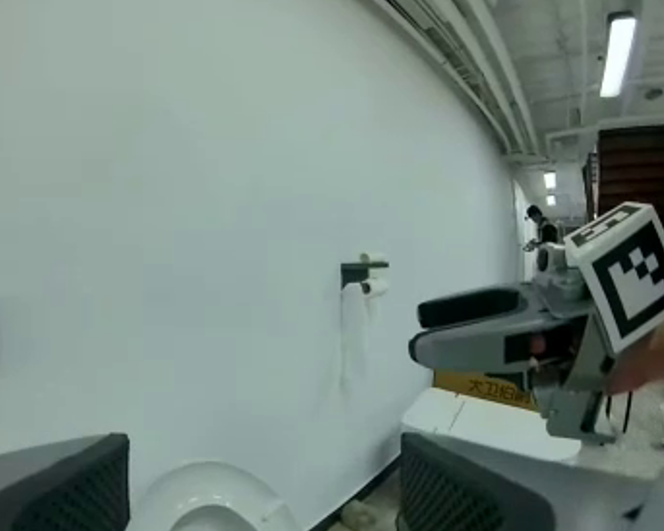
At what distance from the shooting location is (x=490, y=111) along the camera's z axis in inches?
119.94

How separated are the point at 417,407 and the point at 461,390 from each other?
512 mm

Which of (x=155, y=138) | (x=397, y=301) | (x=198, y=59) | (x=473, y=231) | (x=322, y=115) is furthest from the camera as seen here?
(x=473, y=231)

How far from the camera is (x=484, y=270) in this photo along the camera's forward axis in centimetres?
272.3

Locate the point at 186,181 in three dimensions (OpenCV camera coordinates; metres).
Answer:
(-0.328, -0.205, 0.616)

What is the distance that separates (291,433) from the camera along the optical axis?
2.671 feet

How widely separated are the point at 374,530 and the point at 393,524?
3.93 inches

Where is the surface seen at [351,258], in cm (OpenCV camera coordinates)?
(7.2, -2.5, 108.9)

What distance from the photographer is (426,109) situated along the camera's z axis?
6.091 ft

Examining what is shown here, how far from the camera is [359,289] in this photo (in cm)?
99.0

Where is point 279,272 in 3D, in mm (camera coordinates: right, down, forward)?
(-147, 18, 819)

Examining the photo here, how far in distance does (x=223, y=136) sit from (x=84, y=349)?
610 millimetres

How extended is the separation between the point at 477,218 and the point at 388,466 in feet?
7.031

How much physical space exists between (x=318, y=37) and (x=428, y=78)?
1274 millimetres

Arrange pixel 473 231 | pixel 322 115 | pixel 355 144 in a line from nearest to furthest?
pixel 322 115
pixel 355 144
pixel 473 231

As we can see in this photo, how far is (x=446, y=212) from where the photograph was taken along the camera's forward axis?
192.1 centimetres

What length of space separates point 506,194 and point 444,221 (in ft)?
9.668

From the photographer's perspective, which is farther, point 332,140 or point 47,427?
point 332,140

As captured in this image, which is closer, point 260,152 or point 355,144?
point 260,152

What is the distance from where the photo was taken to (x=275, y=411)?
30.45 inches

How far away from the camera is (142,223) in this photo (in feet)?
1.739

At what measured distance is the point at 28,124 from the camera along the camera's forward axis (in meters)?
0.349

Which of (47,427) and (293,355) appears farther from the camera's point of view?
(293,355)
